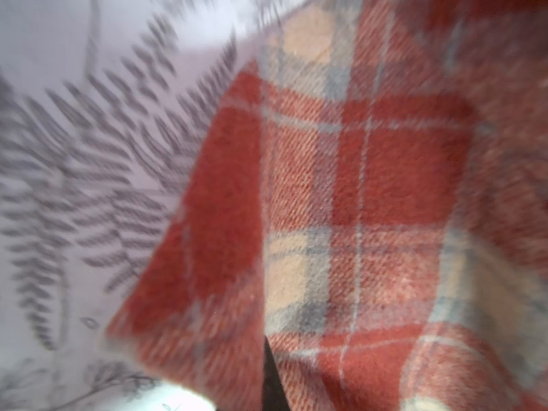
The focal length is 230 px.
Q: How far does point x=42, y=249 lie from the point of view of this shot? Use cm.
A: Roughly 5.9 centimetres from the viewpoint.
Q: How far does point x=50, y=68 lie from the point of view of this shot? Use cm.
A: Roughly 5.6 centimetres from the viewpoint.
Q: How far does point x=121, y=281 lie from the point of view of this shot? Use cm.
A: Roughly 7.1 centimetres from the viewpoint.
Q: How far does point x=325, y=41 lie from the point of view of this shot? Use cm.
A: Roughly 8.7 centimetres from the viewpoint.
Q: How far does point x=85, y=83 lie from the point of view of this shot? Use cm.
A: Roughly 6.1 centimetres from the viewpoint.
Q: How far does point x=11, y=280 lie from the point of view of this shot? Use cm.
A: Roughly 5.6 centimetres from the viewpoint.
